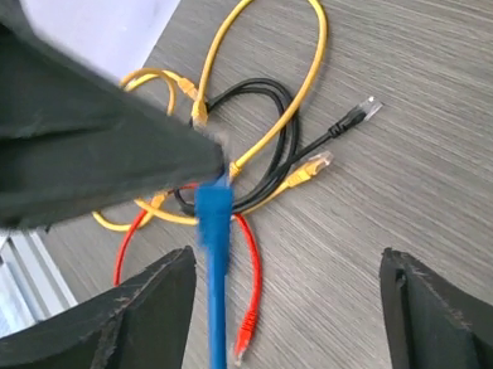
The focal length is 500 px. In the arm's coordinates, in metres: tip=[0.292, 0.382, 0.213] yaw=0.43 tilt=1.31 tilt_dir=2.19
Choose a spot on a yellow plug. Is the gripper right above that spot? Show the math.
Yellow plug: pixel (318, 161)
Spot straight below the gripper: (475, 332)
Gap right in the picture ≈ -0.098 m
Gap up in the picture ≈ 0.133 m
Picture right, in the arm's axes = (cos(yaw), sin(yaw)) = (cos(0.43), sin(0.43)) = (0.909, 0.417)
Picture up, in the arm's axes = (-sin(yaw), cos(yaw)) = (-0.417, 0.909)
Move = gap right × picture right + gap up × picture up = -0.098 × (0.909, 0.417) + 0.133 × (-0.417, 0.909) = (-0.145, 0.080) m
New position = tip + move = (0.292, 0.382) + (-0.145, 0.080) = (0.147, 0.462) m
Length of the move = √((-0.145)² + 0.080²) = 0.166 m
Lined up (within 0.02 m)? 0.166 ≥ 0.02, so no
